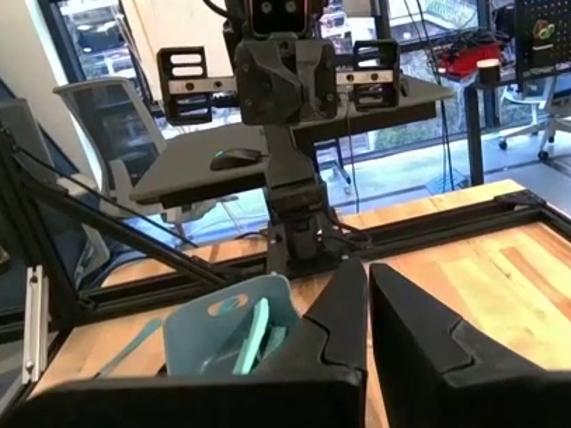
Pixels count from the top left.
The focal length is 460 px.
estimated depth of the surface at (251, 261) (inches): 29
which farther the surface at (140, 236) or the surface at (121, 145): surface at (121, 145)
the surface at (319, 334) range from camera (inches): 3
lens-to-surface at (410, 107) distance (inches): 40
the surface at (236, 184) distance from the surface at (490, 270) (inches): 26
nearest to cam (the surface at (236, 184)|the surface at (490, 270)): surface at (490, 270)
